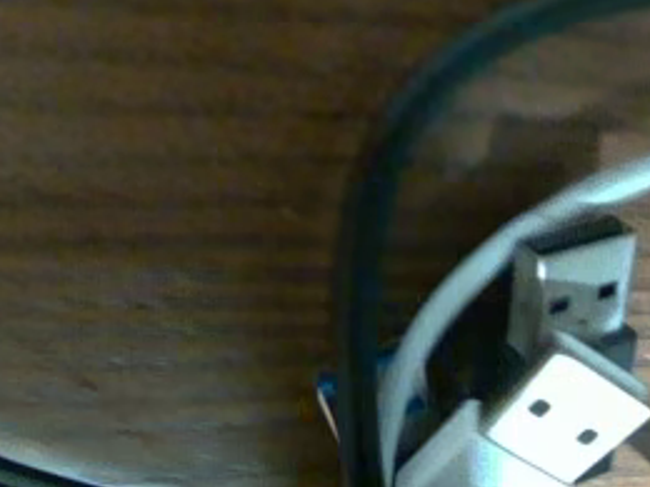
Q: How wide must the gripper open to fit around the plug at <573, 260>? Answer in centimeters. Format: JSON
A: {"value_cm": 1.2}
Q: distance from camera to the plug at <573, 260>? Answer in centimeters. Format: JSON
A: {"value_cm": 8.1}
